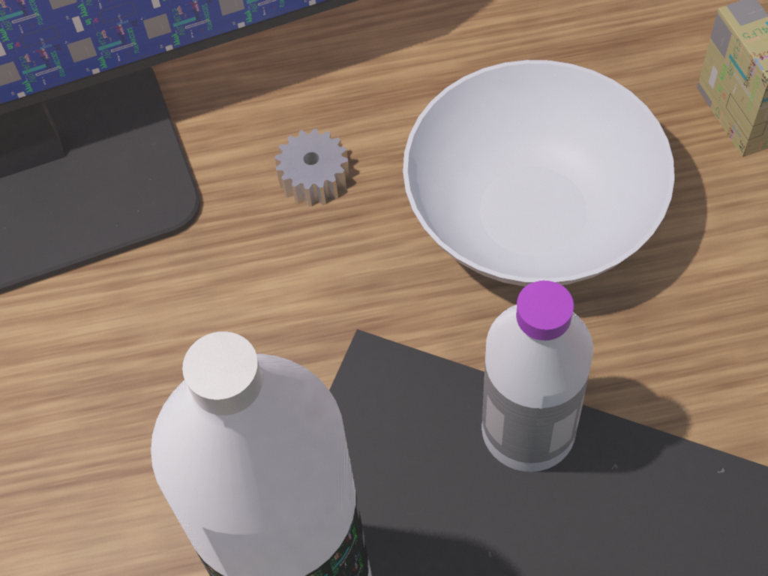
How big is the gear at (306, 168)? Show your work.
Physical span ≈ 5.1 cm
Opposite edges: (277, 172), (348, 163)
Span in the image = √((348 - 277)² + (172 - 163)²) = 72 px
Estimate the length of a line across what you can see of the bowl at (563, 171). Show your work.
Physical span ≈ 17.9 cm
Opposite edges: (404, 177), (672, 167)
Span in the image = √((672 - 404)² + (177 - 167)²) = 268 px
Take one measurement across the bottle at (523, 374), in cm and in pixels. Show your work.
Physical span ≈ 5.9 cm
Opposite edges: (484, 373), (587, 378)
Span in the image = √((587 - 484)² + (378 - 373)²) = 103 px
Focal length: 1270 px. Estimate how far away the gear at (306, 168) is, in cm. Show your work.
Distance from the camera = focal length · physical span / span in the image = 1270 · 5.1 / 72 = 90.0 cm
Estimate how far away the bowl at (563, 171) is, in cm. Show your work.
Distance from the camera = focal length · physical span / span in the image = 1270 · 17.9 / 268 = 84.8 cm
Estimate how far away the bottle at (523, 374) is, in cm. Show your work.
Distance from the camera = focal length · physical span / span in the image = 1270 · 5.9 / 103 = 72.7 cm
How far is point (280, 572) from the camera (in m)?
0.605
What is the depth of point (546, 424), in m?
0.740
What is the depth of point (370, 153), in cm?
93.4
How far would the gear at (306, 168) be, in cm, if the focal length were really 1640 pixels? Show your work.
Distance from the camera = focal length · physical span / span in the image = 1640 · 5.1 / 72 = 116.2 cm
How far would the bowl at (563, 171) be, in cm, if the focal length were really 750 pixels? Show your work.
Distance from the camera = focal length · physical span / span in the image = 750 · 17.9 / 268 = 50.1 cm
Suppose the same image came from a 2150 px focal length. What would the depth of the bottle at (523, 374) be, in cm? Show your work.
Distance from the camera = focal length · physical span / span in the image = 2150 · 5.9 / 103 = 123.2 cm
